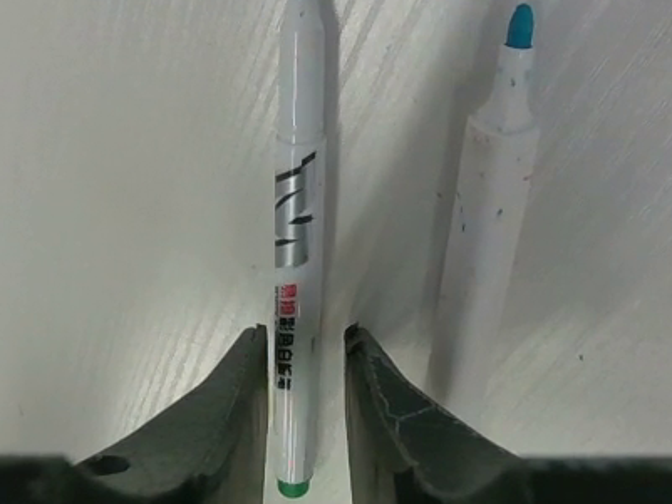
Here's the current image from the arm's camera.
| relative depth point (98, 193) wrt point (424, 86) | 1.3 inches |
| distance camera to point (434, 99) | 4.7 inches |
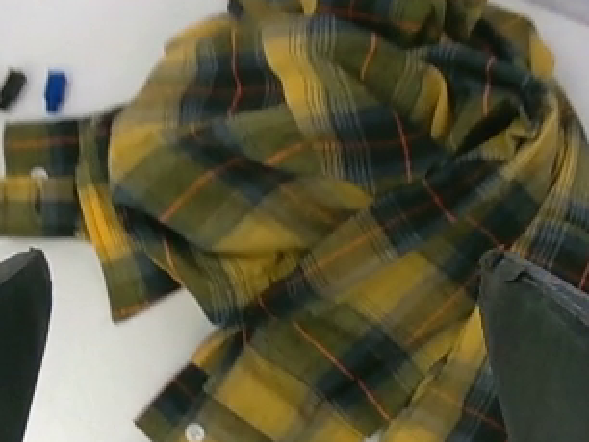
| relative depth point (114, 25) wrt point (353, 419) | 4.3 inches |
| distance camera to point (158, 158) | 19.2 inches |
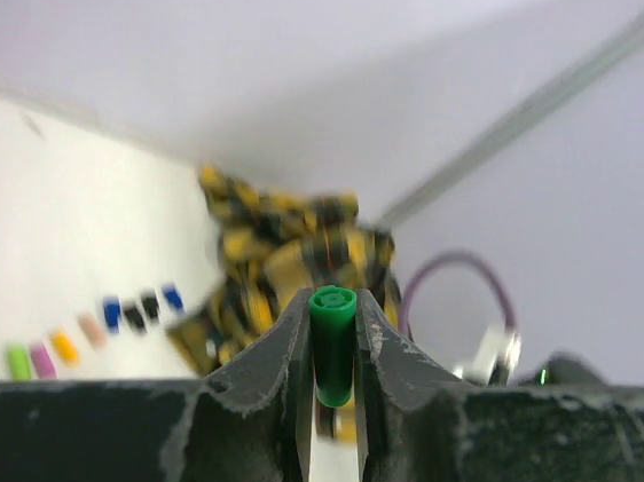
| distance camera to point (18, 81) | 21.3 inches |
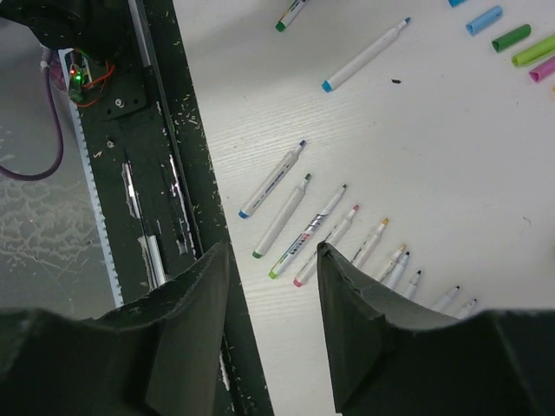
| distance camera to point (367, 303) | 3.2 inches |
